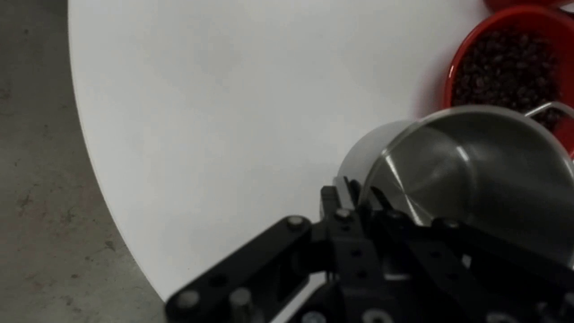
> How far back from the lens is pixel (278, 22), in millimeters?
309 mm
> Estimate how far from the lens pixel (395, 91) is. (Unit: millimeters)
335 mm
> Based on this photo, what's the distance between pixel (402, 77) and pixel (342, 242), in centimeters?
27.4 cm
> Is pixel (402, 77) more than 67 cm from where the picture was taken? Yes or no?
no
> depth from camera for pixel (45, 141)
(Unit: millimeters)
994 mm
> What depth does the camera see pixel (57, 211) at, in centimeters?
102.0 cm
